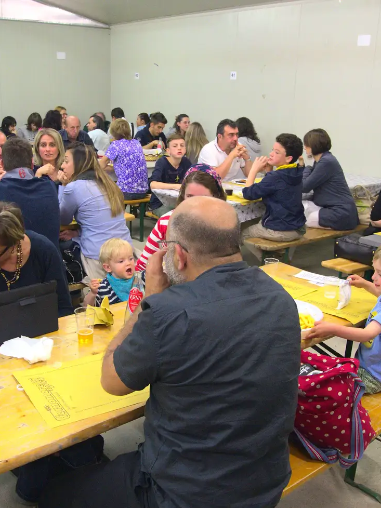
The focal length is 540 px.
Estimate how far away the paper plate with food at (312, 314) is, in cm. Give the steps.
Opposite edges: (295, 299), (303, 338)
Actual size ≈ 17.8 cm
Size in the image = sqrt((303 - 295)^2 + (338 - 299)^2) = 40 px
Depth = focal length * actual size / size in the image = 540 * 17.8 / 40 = 240.3 cm
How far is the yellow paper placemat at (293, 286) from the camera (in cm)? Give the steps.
Opposite edges: (269, 275), (316, 290)
Actual size ≈ 26.1 cm
Size in the image = sqrt((316 - 269)^2 + (290 - 275)^2) = 49 px
Depth = focal length * actual size / size in the image = 540 * 26.1 / 49 = 287.6 cm
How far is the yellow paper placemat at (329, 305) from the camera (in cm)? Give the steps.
Opposite edges: (303, 296), (367, 318)
Actual size ≈ 33.5 cm
Size in the image = sqrt((367 - 303)^2 + (318 - 296)^2) = 68 px
Depth = focal length * actual size / size in the image = 540 * 33.5 / 68 = 266.0 cm
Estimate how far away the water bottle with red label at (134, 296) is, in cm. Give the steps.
Opposite edges: (141, 272), (126, 321)
Actual size ≈ 20.9 cm
Size in the image = sqrt((141 - 126)^2 + (321 - 272)^2) = 51 px
Depth = focal length * actual size / size in the image = 540 * 20.9 / 51 = 221.3 cm
